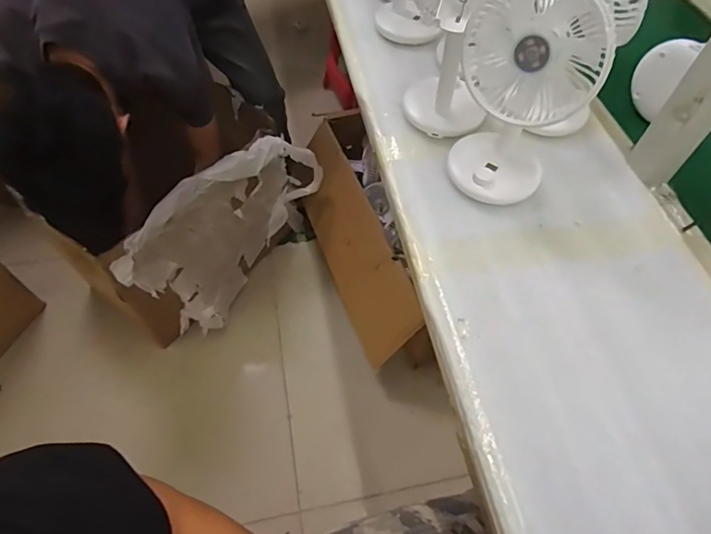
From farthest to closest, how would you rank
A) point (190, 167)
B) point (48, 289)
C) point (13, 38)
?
point (48, 289), point (190, 167), point (13, 38)

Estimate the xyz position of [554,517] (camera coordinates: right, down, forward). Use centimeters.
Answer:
(16.2, 20.3, 37.8)

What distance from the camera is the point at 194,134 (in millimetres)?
977

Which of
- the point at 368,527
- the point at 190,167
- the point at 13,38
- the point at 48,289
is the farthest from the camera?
the point at 48,289

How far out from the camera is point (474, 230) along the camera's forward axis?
0.515 m

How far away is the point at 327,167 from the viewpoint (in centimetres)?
126.1

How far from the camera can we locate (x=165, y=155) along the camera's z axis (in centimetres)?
93.4

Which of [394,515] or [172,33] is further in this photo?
[172,33]

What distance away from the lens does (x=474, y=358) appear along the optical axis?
44.3 cm

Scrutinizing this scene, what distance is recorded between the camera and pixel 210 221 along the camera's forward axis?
1072mm

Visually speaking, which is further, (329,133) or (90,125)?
(329,133)

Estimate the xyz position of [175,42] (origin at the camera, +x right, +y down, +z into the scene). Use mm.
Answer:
(-321, -401, 808)

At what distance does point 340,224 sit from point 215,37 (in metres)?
0.539

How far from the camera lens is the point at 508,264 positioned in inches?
19.52

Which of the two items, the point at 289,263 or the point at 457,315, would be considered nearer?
the point at 457,315

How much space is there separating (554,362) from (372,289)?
2.335 feet

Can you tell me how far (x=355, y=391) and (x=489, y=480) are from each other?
771mm

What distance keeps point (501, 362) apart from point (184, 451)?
3.148 feet

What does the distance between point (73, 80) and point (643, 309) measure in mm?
882

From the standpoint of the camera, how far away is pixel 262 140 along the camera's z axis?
1075 millimetres

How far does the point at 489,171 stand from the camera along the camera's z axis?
54.1 centimetres

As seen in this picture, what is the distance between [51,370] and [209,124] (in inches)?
30.53

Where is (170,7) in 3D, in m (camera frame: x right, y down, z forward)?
(-0.319, -0.446, 0.778)
